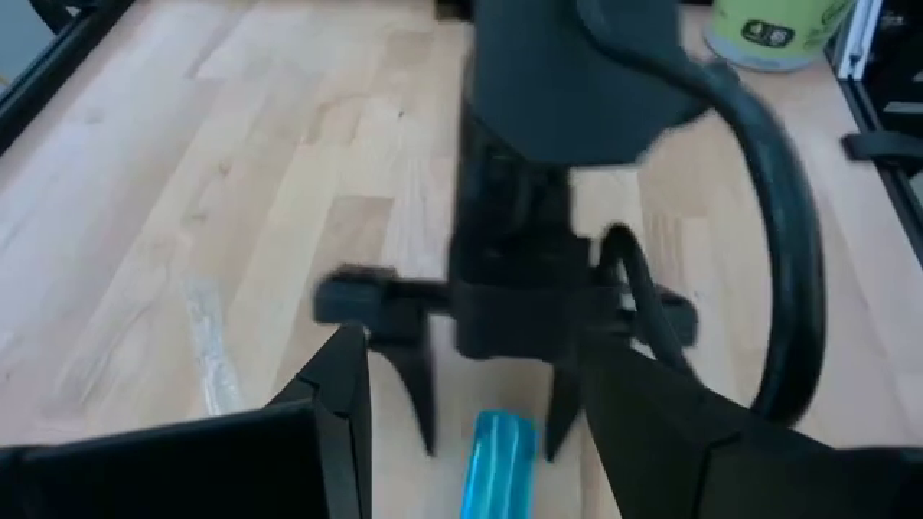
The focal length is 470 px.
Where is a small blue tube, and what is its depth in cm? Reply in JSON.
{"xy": [498, 488], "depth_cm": 23.8}
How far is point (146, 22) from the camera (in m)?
0.504
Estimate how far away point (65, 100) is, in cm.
43.9
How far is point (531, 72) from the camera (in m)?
0.133
